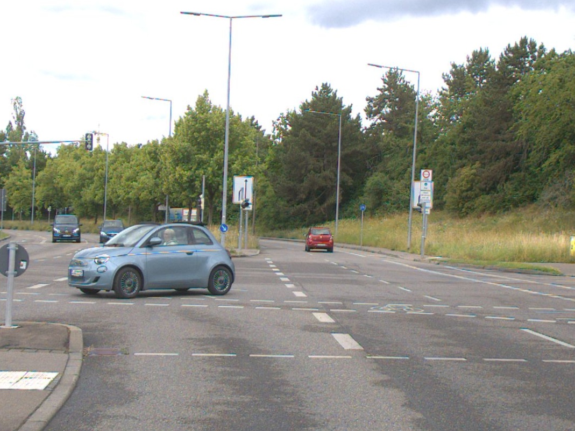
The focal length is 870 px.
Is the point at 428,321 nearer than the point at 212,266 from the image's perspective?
Yes

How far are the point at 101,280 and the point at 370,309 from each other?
556cm

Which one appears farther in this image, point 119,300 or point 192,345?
point 119,300

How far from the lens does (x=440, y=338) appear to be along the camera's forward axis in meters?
11.9

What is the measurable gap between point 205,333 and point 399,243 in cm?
4883

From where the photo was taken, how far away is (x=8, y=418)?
6512mm

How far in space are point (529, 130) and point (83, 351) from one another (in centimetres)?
5867

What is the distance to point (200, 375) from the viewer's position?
8759mm

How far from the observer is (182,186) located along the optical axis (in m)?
61.5

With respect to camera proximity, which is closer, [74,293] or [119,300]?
[119,300]

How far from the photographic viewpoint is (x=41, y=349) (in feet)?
32.8

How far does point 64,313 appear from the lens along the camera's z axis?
46.1ft

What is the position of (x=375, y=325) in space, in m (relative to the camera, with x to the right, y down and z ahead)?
(1.35, 1.62, 13.39)

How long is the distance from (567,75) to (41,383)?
186 ft

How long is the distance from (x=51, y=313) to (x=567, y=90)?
52.7 m

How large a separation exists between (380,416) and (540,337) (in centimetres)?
601

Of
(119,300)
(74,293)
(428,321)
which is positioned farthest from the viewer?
(74,293)

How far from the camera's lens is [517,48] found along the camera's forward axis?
232 feet

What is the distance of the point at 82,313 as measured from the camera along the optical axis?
1421cm

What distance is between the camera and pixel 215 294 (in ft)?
62.0

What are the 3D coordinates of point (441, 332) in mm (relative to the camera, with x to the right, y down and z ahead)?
(2251, 1632, 12759)

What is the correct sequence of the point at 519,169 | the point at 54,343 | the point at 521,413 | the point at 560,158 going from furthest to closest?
the point at 519,169 > the point at 560,158 > the point at 54,343 > the point at 521,413

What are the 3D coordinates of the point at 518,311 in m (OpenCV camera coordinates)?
(4.31, 1.72, 16.30)
